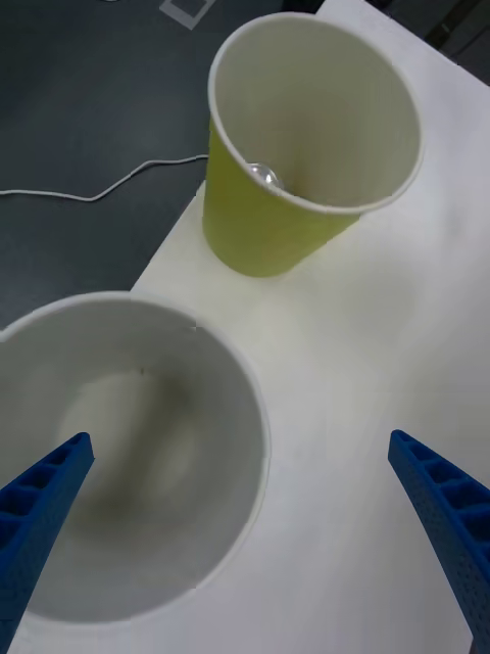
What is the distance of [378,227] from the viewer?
638 millimetres

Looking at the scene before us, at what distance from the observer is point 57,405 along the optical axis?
422 mm

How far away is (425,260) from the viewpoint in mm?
645

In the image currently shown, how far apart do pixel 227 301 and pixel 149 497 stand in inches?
10.17

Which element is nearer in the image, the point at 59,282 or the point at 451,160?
the point at 451,160

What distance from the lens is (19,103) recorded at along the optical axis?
136.1cm

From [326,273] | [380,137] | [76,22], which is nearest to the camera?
[380,137]

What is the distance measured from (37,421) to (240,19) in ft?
6.195

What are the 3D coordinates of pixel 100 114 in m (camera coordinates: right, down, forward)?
(-0.509, -0.763, 1.417)

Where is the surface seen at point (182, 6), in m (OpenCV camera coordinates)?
(-0.248, -1.308, 1.612)

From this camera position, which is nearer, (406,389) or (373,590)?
(373,590)

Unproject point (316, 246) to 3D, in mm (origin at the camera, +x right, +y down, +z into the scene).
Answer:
(81, -91, 441)

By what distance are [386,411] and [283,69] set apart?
44.5 centimetres

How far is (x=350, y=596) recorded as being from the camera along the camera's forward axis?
49.5cm

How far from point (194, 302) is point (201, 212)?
0.447 feet

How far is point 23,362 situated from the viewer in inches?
12.82

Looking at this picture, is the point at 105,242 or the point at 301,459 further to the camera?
the point at 105,242

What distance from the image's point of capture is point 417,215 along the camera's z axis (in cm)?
66.3

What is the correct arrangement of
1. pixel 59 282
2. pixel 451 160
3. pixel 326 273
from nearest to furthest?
1. pixel 326 273
2. pixel 451 160
3. pixel 59 282

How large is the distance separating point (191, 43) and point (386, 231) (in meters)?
1.426

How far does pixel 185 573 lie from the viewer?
277 mm

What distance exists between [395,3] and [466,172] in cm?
178.9

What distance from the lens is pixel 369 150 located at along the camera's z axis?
0.443m
